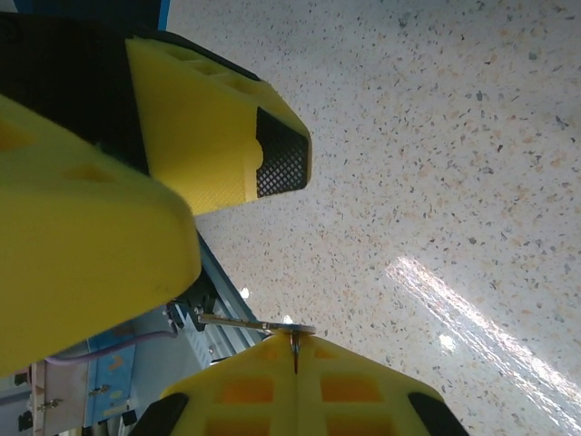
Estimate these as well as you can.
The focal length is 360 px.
1. For this image, determine the depth of point 292,51.
Roughly 301 mm from the viewpoint.
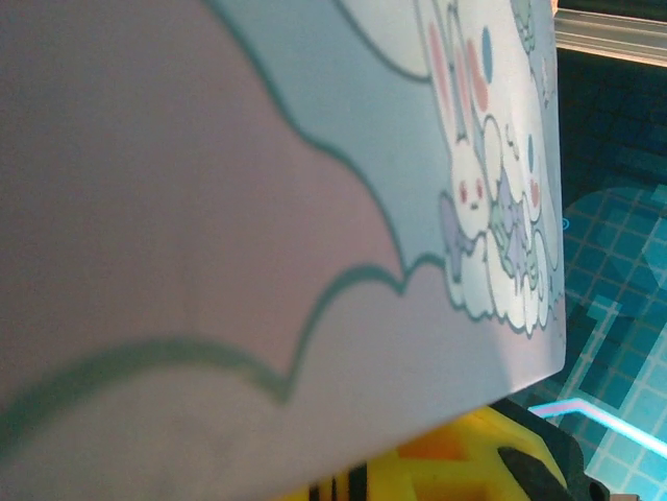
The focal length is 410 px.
2. For this image, determine the depth of point 634,380.
Roughly 546 mm from the viewpoint.
